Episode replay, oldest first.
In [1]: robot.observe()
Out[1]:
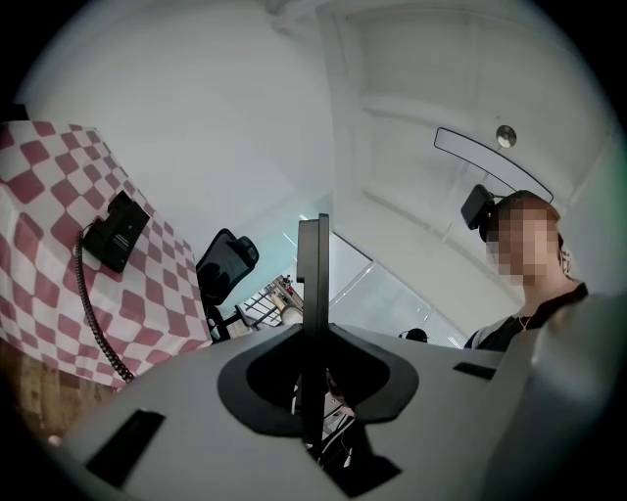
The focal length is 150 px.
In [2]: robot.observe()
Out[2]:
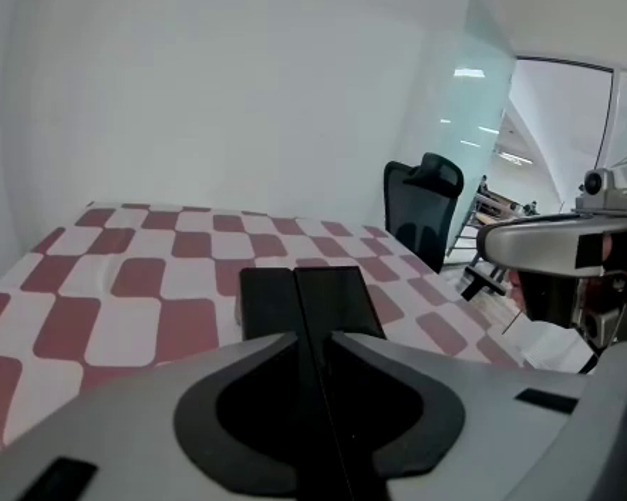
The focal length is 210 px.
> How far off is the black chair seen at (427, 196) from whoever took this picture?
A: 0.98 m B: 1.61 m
A
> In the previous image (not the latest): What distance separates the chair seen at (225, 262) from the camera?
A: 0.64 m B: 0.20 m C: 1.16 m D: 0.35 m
C
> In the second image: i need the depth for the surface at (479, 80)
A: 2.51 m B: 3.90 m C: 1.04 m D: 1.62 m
C
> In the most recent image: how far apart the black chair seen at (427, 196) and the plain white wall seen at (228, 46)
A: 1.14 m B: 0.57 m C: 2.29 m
A
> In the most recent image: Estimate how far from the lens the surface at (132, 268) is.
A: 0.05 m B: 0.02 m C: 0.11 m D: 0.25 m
D
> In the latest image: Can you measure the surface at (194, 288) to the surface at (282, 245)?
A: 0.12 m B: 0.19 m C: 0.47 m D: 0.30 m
B
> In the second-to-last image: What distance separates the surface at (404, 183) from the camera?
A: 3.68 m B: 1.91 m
B
